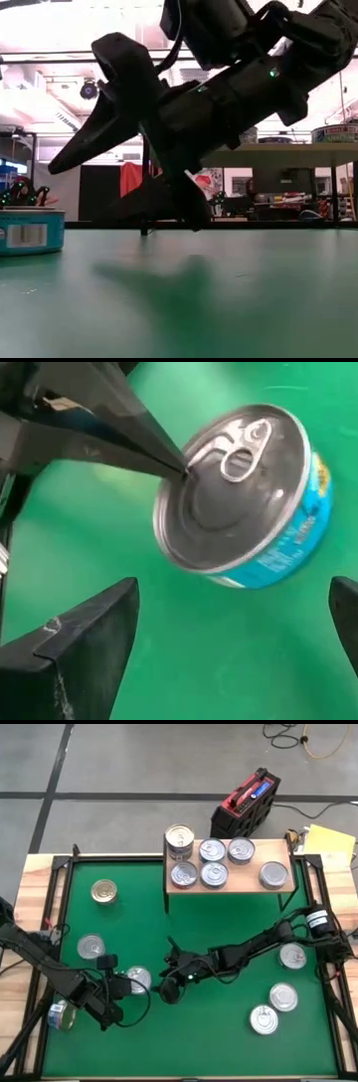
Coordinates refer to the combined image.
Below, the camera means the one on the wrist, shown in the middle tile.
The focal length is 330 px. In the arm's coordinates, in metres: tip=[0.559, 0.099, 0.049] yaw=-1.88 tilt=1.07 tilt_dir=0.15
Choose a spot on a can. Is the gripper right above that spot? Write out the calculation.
Can: at (242, 496)
Going straight down, the gripper lands at: (299, 622)
Gap right in the image: about -0.003 m
Gap up in the image: about 0.047 m
Image right, in the arm's axes = (cos(yaw), sin(yaw)) = (cos(-1.88), sin(-1.88)) = (-0.304, -0.953)
Image up, in the arm's axes = (-sin(yaw), cos(yaw)) = (0.953, -0.304)
Move = gap right * image right + gap up * image up = -0.003 * (-0.304, -0.953) + 0.047 * (0.953, -0.304) = (0.046, -0.011) m
Target = tip + move = (0.559, 0.099) + (0.046, -0.011) = (0.605, 0.088) m
Distance to move = sqrt(0.046^2 + (-0.011)^2) = 0.047 m
Lined up (within 0.02 m)? 0.047 >= 0.02, so no
